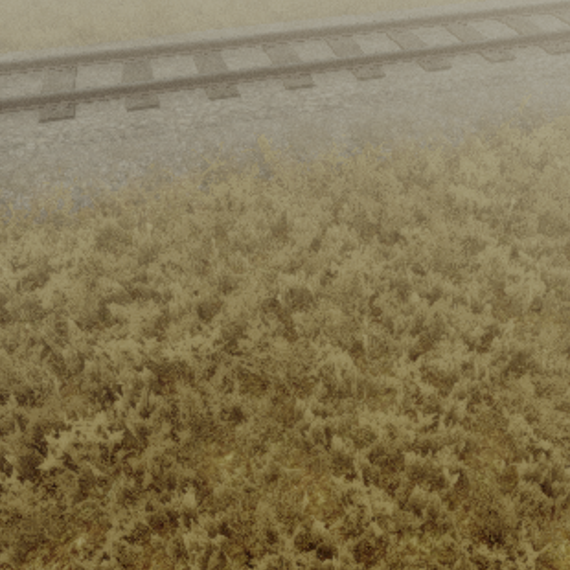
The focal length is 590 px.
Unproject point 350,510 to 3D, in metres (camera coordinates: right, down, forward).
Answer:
(0.51, 1.73, 4.37)

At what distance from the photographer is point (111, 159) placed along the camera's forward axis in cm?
873

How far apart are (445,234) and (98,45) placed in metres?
8.83

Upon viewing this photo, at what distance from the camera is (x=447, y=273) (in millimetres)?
6927

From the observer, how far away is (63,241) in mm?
7653

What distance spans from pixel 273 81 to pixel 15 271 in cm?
499

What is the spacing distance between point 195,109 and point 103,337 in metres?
4.43

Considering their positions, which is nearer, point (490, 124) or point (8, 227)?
point (8, 227)

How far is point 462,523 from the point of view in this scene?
183 inches

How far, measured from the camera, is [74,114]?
946 centimetres

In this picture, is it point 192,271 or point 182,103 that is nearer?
point 192,271

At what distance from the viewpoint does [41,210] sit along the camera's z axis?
327 inches

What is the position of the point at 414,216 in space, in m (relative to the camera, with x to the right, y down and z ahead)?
(1.76, -0.90, 7.72)

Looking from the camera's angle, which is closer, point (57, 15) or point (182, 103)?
point (182, 103)

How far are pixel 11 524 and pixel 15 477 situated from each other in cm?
38

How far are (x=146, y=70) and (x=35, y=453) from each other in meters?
7.24

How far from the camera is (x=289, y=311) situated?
681 cm

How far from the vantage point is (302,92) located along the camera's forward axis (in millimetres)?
9682

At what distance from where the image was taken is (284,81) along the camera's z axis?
9906mm

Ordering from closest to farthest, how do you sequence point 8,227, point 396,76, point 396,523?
point 396,523 < point 8,227 < point 396,76

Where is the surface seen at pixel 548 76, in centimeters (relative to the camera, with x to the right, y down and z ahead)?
(465, -364, 995)

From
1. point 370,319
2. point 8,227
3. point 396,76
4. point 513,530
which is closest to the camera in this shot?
point 513,530

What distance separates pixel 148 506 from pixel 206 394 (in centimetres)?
106
